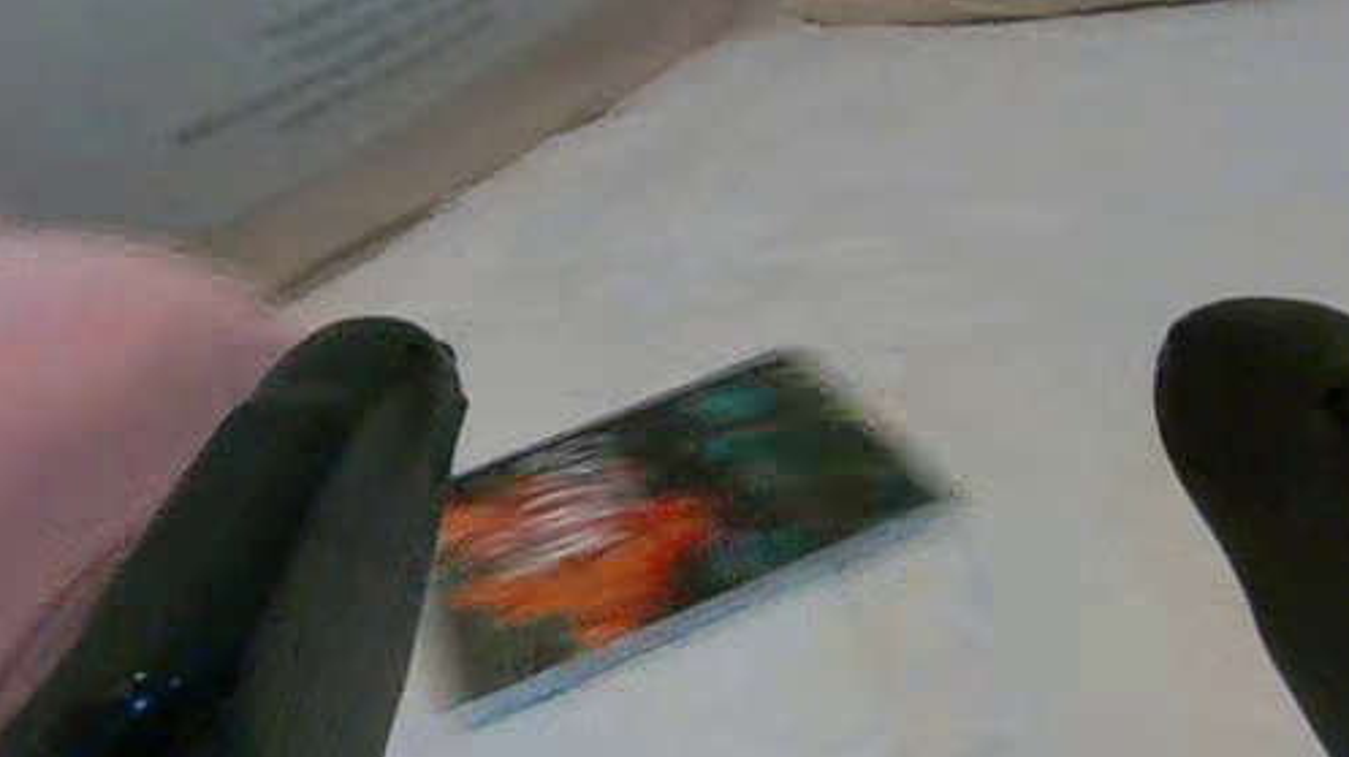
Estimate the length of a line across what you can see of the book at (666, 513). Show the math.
True size ~ 19.2 cm
Edges: (444, 614), (870, 422)
Size in the image = sqrt((870 - 444)**2 + (614 - 422)**2) = 467 px
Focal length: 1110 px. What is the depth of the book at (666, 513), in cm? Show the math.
Depth = focal length * true size / size in the image = 1110 * 19.2 / 467 = 45.6 cm
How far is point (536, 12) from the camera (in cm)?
102.5
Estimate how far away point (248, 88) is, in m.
0.78
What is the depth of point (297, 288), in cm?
76.4
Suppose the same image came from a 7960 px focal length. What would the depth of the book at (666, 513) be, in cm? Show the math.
Depth = focal length * true size / size in the image = 7960 * 19.2 / 467 = 327.3 cm
